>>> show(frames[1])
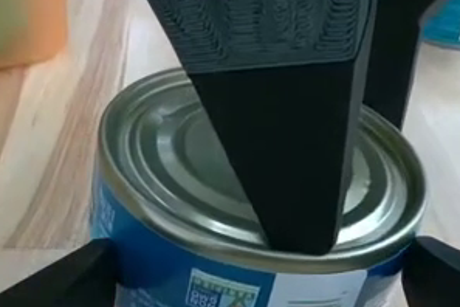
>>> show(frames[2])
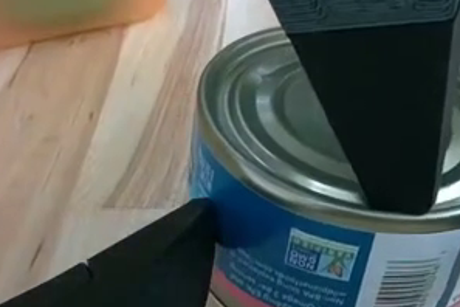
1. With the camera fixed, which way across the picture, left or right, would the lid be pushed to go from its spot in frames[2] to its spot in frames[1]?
Left
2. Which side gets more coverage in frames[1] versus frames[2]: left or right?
Right
